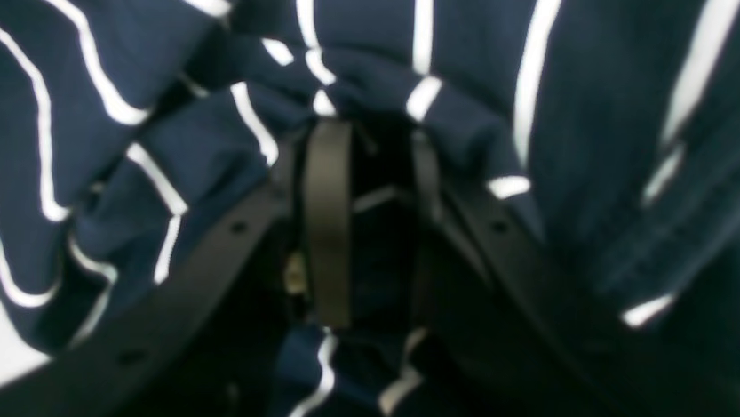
Given 6 centimetres, is the cloth at pixel (x=425, y=20) nearer the camera than that? Reply YES or NO. Answer 'not visible' if you can't see it.
NO.
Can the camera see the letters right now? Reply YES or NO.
NO.
